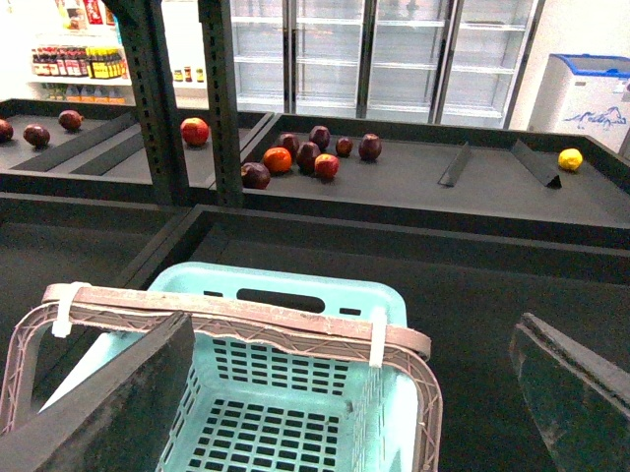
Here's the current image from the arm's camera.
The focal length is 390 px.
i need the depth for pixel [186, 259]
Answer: about 77 centimetres
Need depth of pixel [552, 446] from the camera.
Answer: about 8 centimetres
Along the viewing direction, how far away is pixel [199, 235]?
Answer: about 82 centimetres
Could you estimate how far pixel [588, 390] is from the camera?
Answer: about 7 centimetres
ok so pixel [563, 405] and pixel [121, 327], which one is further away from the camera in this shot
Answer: pixel [121, 327]
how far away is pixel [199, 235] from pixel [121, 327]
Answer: about 56 centimetres
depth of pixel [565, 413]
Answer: about 8 centimetres
